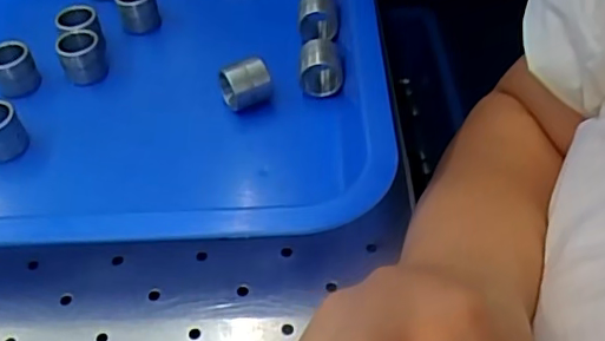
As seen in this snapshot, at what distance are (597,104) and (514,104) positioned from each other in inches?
3.36

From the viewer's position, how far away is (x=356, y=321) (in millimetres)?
181

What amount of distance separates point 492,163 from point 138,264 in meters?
0.176

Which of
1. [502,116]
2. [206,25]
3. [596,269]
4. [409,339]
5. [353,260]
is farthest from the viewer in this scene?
[206,25]

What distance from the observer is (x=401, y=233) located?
30.8 cm

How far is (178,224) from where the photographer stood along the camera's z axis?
0.278 m

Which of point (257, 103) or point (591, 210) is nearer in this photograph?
point (591, 210)

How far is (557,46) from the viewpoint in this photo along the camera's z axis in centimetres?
29.2

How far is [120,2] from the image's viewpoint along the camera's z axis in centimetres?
41.7

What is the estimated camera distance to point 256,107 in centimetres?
37.1

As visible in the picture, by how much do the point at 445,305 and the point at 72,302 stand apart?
7.37 inches

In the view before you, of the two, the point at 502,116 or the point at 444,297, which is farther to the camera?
the point at 502,116

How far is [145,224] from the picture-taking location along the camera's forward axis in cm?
27.9

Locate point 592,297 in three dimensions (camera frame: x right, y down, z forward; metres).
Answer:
(0.097, 0.043, 0.222)

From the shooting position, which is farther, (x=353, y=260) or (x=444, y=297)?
(x=353, y=260)

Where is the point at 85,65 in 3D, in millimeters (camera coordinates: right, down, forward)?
(-128, -62, 388)

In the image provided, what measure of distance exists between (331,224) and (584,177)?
10.0cm

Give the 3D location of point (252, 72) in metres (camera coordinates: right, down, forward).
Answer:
(-0.027, -0.054, 0.362)

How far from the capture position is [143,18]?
1.379 feet

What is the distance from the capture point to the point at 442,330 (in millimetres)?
172

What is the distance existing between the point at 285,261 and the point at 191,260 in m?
0.044

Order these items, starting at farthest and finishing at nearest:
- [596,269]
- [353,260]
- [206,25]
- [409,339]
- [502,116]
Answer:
[206,25] → [502,116] → [353,260] → [596,269] → [409,339]

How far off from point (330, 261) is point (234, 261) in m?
0.045
